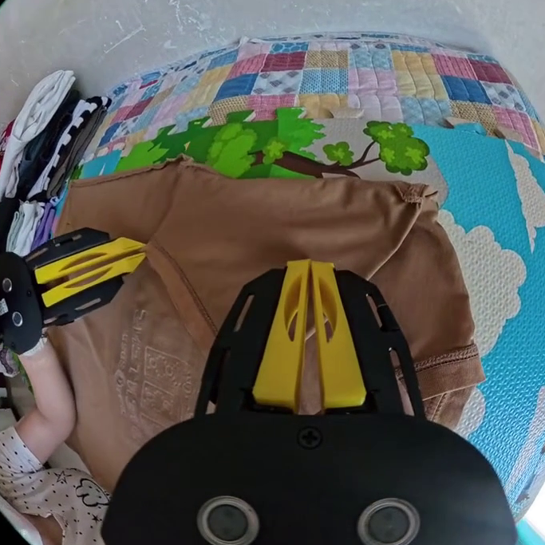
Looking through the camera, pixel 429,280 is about 19 centimeters away.
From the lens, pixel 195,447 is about 5 centimeters away.
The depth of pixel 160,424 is 27 centimeters.
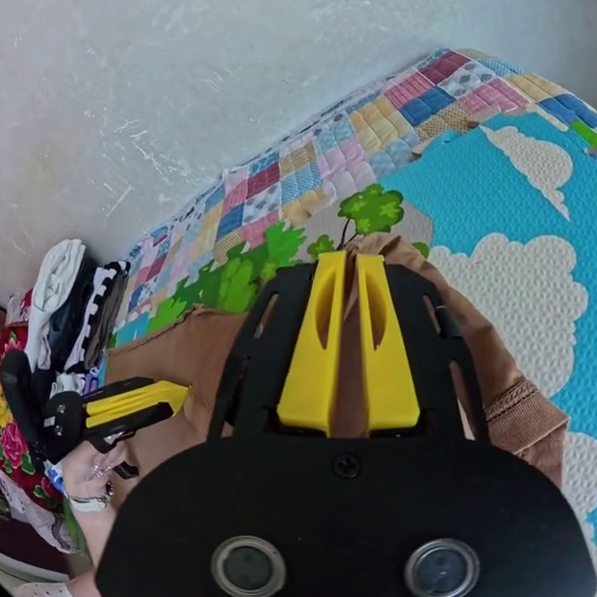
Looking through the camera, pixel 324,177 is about 46 centimeters away.
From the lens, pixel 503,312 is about 18 centimeters away.
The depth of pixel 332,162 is 46 centimeters.
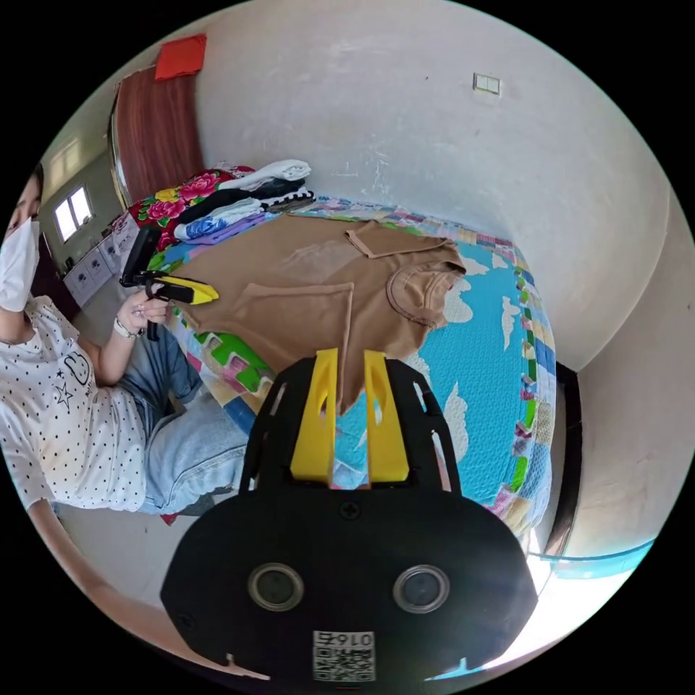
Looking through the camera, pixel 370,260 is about 54 centimeters away.
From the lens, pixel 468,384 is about 29 centimeters away.
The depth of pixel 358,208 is 104 centimeters.
